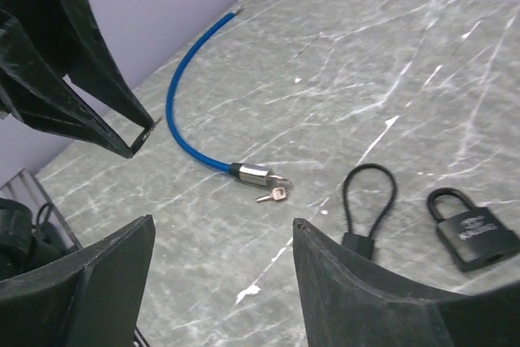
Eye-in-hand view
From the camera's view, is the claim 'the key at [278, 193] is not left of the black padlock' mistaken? Yes.
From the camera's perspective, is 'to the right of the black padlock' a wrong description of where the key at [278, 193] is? Yes.
